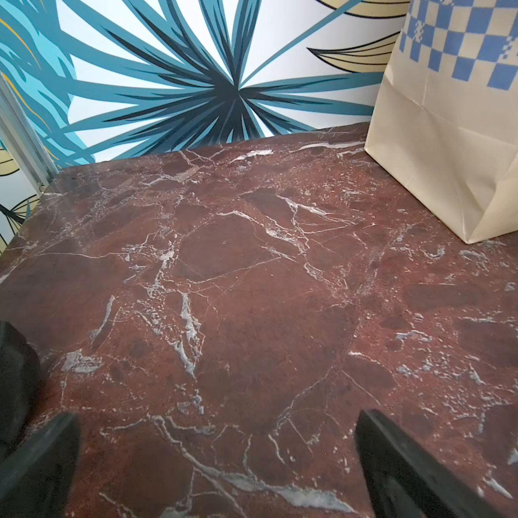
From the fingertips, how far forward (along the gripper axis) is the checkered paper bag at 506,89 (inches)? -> 5.1 in.
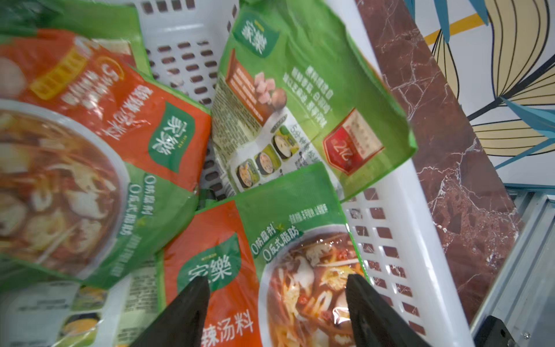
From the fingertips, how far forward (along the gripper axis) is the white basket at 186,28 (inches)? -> 5.3 in.
